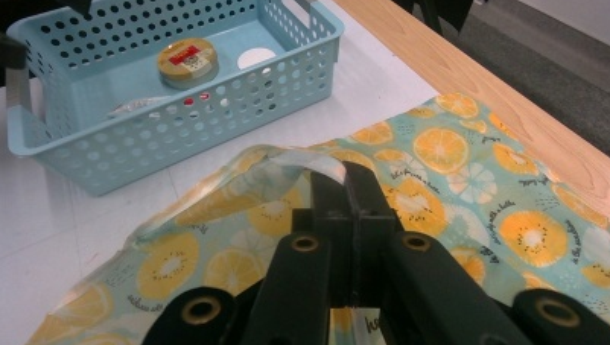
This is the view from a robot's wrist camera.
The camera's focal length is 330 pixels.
**What's the distance between point <454, 278> and point <25, 73>, in inches? A rough figure will do. Tell me briefly.**
Roughly 16 inches in a straight line.

**distance from point <260, 31> to point <43, 123>, in inches? A rough figure will do. Answer in a sentence.**
I get 11 inches.

**How far apart are point <47, 81> and point <562, 221> in real space, point to point, in inches? A rough figure will do. Tell me briefly.**
Straight line: 20 inches.

**please estimate depth for point <260, 31>
Measure in inches. A rough figure will do. Answer in a sentence.**
That's 18 inches.

**Which is nearer in depth, point <25, 73> or point <55, 160>? Answer in a sentence.**
That would be point <55, 160>.

**How far into the scene is point <47, 81>, counting from the camera, in inches? A rough figure will do. Tell me briefly.**
14 inches or so.

**Would you say point <454, 278> or point <43, 123> is farther from the camera? Answer in a sentence.**
It's point <43, 123>.

